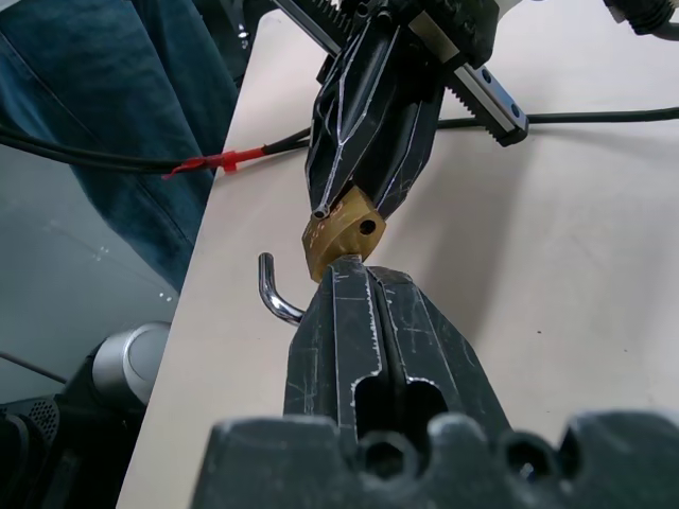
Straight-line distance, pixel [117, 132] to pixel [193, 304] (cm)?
I get 47.7 centimetres.
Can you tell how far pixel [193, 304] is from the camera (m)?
Its depth is about 0.237 metres.
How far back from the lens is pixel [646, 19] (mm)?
It's 146 millimetres away.
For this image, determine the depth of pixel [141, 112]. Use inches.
Approximately 23.7 inches.
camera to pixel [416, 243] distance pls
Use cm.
21.6 centimetres.
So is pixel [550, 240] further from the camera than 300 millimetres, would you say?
No
